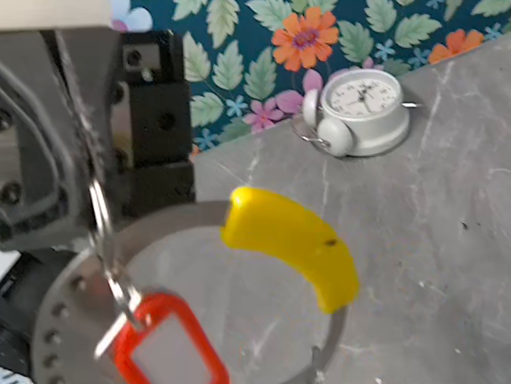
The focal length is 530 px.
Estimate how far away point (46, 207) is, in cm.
13.8
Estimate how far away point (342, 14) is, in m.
0.792
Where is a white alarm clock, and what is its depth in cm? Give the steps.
Position in the image: (356, 118)
Opposite edges: (300, 113), (407, 111)
Span in the image = √((407 - 300)² + (113 - 111)²) = 107 px
Physical span ≈ 13.4 cm
Depth = focal length · physical span / span in the image = 530 · 13.4 / 107 = 66.4 cm
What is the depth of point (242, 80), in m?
0.799
